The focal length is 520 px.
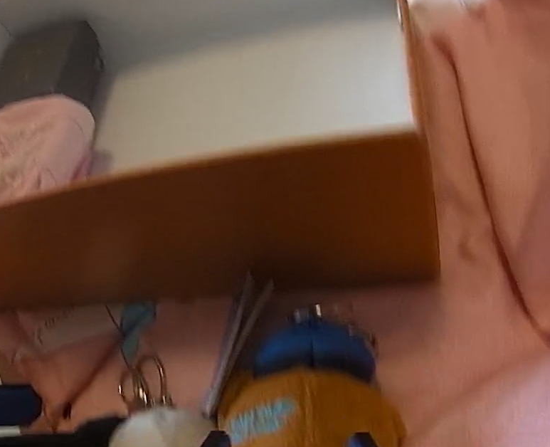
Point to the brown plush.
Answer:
(300, 416)

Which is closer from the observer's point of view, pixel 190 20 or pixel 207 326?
pixel 207 326

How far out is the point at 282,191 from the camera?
17.7 centimetres

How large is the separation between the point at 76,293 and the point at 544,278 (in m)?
0.227

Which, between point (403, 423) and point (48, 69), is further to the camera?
point (48, 69)

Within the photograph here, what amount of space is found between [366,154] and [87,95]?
0.843 feet

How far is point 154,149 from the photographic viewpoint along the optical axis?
0.326 metres

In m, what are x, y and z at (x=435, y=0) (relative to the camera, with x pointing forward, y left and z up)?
(0.300, -0.094, 0.140)

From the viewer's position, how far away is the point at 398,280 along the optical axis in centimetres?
23.1

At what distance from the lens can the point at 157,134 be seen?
13.04 inches

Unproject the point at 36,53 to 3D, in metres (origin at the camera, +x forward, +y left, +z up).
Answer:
(0.332, 0.161, 0.122)

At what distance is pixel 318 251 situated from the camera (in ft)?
0.703

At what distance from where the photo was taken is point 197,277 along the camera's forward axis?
0.812 feet

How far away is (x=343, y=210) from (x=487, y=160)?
0.083 metres

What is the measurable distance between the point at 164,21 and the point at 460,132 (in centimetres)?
22.8

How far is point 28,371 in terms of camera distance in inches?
10.99

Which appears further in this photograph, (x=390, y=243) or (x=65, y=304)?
(x=65, y=304)

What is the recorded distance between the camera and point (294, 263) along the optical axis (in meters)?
0.227
